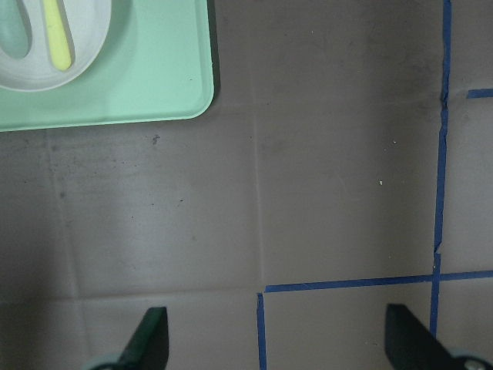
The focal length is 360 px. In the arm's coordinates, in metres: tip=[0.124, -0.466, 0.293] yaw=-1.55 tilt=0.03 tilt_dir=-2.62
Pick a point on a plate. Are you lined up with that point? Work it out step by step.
Plate: pixel (33, 72)
Spot straight below the gripper: (255, 200)
Offset right in the image ≈ -0.256 m
Offset up in the image ≈ 0.160 m
Image right, in the arm's axes = (cos(yaw), sin(yaw)) = (cos(-1.55), sin(-1.55)) = (0.021, -1.000)
Image up, in the arm's axes = (-sin(yaw), cos(yaw)) = (1.000, 0.021)
Move = offset right * image right + offset up * image up = -0.256 * (0.021, -1.000) + 0.160 * (1.000, 0.021) = (0.155, 0.259) m
Target = tip + move = (0.124, -0.466) + (0.155, 0.259) = (0.279, -0.207) m
Length of the move = sqrt(0.155^2 + 0.259^2) = 0.302 m
Lined up (within 0.02 m)? 0.302 >= 0.02, so no
